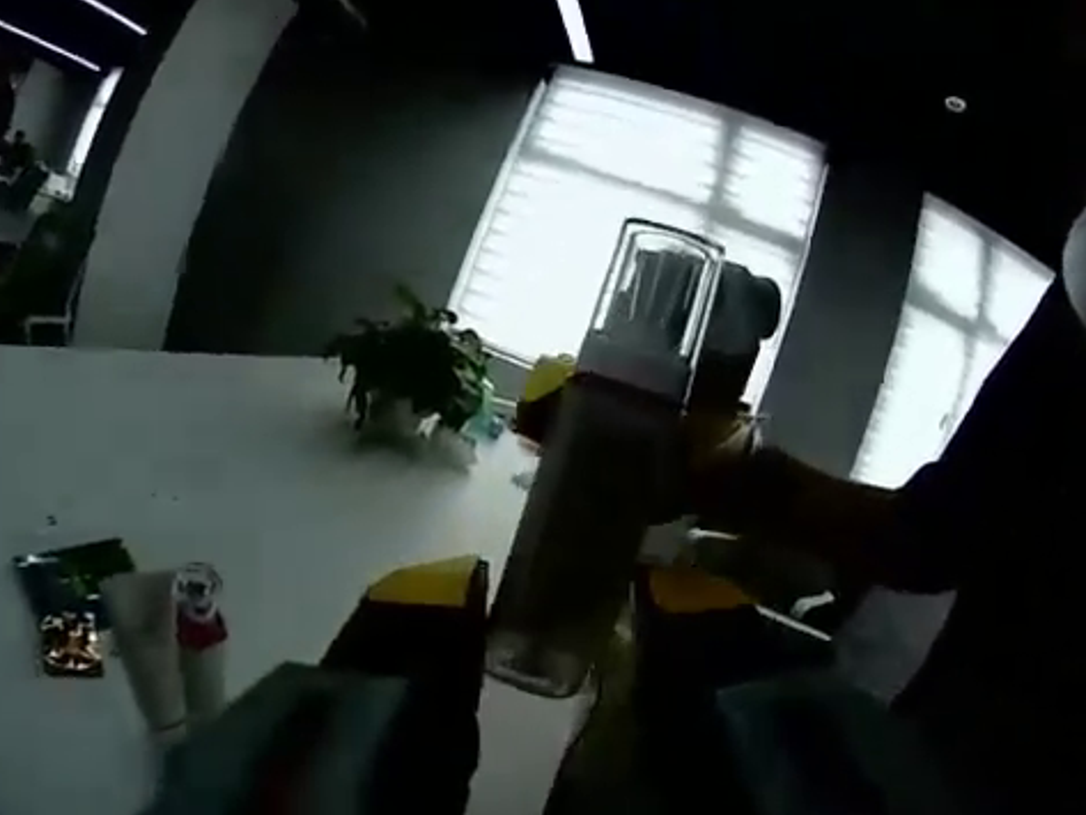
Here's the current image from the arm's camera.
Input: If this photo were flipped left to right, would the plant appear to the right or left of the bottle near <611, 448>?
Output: right
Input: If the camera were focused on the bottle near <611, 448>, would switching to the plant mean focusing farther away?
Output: yes
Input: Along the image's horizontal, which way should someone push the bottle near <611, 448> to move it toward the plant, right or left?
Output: left
